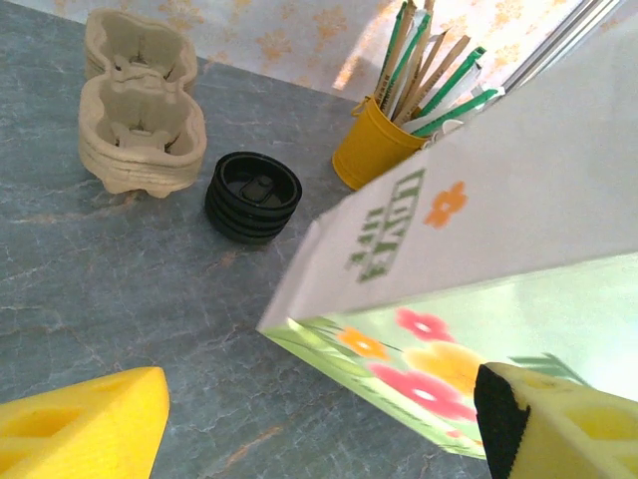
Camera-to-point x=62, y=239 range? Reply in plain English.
Point x=62, y=239 has a depth from the camera of 33.9 centimetres.
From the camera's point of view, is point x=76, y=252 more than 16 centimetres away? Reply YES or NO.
YES
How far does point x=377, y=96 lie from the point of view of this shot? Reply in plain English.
From the look of it, point x=377, y=96 is 49.4 centimetres from the camera.
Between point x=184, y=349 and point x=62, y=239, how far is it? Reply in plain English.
Going straight from point x=62, y=239 to point x=184, y=349 covers 14.5 centimetres.
